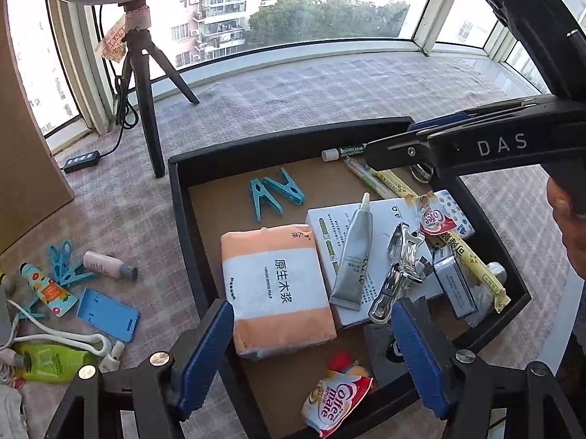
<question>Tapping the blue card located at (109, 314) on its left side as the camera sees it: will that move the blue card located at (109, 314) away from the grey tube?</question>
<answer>no</answer>
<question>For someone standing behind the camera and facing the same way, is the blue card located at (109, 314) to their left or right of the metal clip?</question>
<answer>left</answer>
